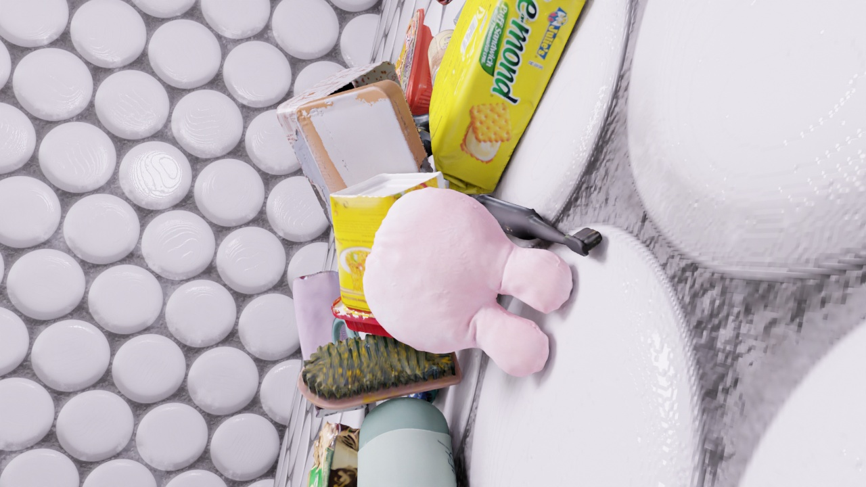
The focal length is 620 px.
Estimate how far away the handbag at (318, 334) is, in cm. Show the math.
Opposite edges: (313, 273), (333, 414)
Real size across the line of sight ≈ 21.6 cm
Apparent size = √((333 − 313)² + (414 − 273)²) = 142 px
Distance from the camera = focal length × real size / apparent size = 620 × 21.6 / 142 = 94.3 cm
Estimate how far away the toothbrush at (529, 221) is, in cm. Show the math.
Opposite edges: (471, 195), (601, 236)
Real size across the line of sight ≈ 10.3 cm
Apparent size = √((601 − 471)² + (236 − 195)²) = 136 px
Distance from the camera = focal length × real size / apparent size = 620 × 10.3 / 136 = 47.0 cm
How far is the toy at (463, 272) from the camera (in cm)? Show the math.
Opposite edges: (376, 231), (568, 299)
Real size across the line of sight ≈ 14.5 cm
Apparent size = √((568 − 376)² + (299 − 231)²) = 204 px
Distance from the camera = focal length × real size / apparent size = 620 × 14.5 / 204 = 44.1 cm
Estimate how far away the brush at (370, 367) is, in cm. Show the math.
Opposite edges: (299, 388), (453, 354)
Real size across the line of sight ≈ 14.5 cm
Apparent size = √((453 − 299)² + (388 − 354)²) = 158 px
Distance from the camera = focal length × real size / apparent size = 620 × 14.5 / 158 = 56.9 cm
